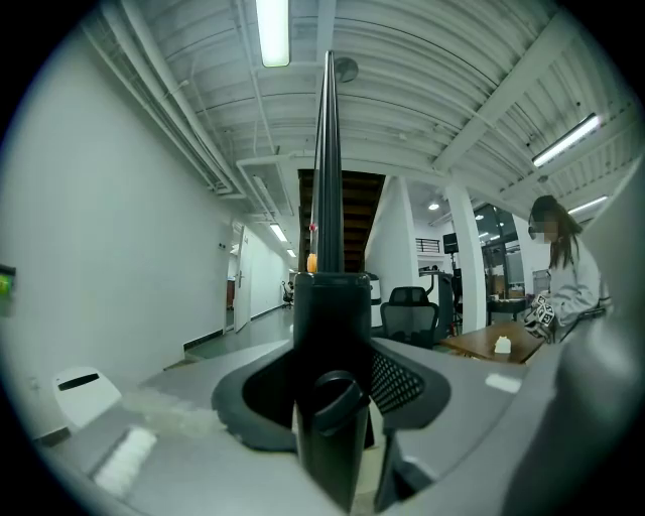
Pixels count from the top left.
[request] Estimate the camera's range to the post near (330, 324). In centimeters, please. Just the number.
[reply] 8.6
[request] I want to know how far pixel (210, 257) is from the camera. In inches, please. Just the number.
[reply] 82.2
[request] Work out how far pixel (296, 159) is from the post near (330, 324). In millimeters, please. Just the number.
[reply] 2044
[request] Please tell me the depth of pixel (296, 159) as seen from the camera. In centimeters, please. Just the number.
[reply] 165.9
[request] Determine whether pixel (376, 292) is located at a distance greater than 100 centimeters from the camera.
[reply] Yes
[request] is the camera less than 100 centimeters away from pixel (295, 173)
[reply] No
